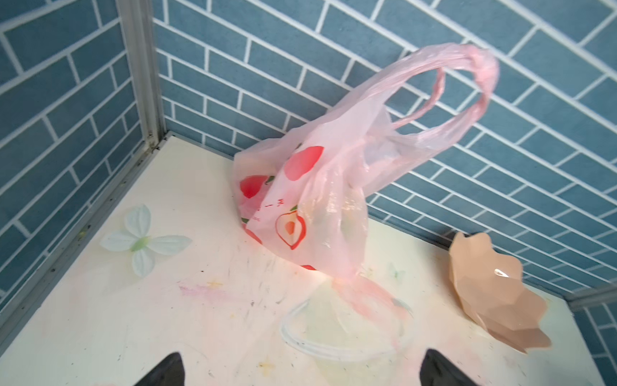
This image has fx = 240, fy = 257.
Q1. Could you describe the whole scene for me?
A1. A pink plastic bag with red fruit-like prints stands on a pale surface decorated with faint flower designs, and a peach-coloured scalloped bowl is tipped on its side to the right. Behind them are walls with a blue-grey brick pattern and white lines. Two dark gripper tips poke in at the bottom edge.

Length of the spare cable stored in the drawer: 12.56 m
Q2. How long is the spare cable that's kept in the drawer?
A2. 12.56 m

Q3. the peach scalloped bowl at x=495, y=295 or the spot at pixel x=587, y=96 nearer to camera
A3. the spot at pixel x=587, y=96

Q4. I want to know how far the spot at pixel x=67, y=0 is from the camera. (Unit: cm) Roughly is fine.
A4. 29cm

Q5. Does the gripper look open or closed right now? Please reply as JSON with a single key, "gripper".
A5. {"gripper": "open"}

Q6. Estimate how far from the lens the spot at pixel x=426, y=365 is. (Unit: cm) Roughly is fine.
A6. 8cm

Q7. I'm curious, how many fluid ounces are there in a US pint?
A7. 16 fluid ounces

